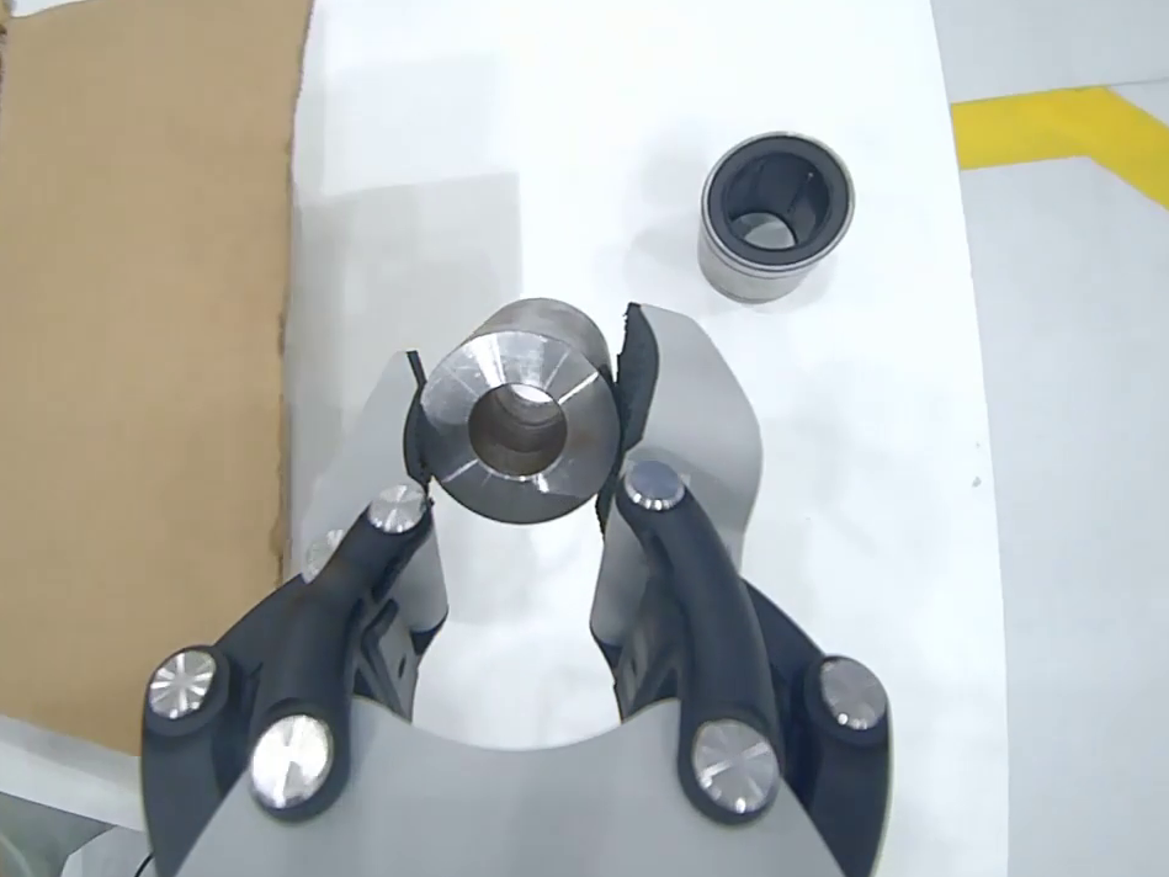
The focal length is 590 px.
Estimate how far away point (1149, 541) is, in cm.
66.5
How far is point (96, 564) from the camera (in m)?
0.161
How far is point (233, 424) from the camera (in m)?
0.149
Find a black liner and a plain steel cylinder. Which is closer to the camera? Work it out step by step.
Black liner: at (779, 217), depth ≈ 25.8 cm
Plain steel cylinder: at (524, 458), depth ≈ 10.7 cm
Depths: 10.7 < 25.8
Closer: plain steel cylinder
